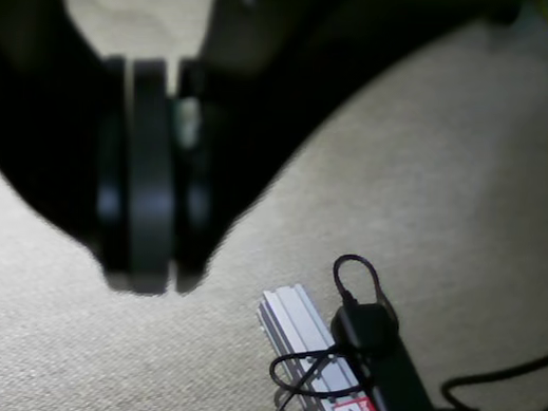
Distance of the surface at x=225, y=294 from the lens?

About 896 millimetres

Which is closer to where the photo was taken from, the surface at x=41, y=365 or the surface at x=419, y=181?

The surface at x=41, y=365

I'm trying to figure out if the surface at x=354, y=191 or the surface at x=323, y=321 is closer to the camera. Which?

The surface at x=323, y=321

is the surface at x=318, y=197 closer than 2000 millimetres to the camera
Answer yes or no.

Yes

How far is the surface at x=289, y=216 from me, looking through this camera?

About 1047 millimetres

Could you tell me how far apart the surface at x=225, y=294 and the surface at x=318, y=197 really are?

About 298 millimetres

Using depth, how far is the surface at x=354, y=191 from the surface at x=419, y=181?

About 139 millimetres

